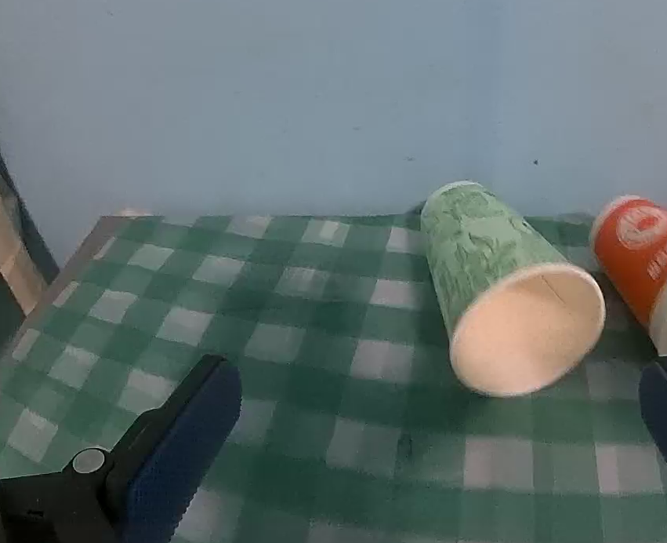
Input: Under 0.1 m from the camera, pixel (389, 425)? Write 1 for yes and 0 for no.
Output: 0
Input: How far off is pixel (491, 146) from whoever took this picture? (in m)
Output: Approximately 0.351 m
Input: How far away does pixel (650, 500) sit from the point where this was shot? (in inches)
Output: Approximately 7.2 in
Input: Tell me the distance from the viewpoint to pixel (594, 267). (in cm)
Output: Approximately 31.8 cm
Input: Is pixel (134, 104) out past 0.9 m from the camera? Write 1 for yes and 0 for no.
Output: 0
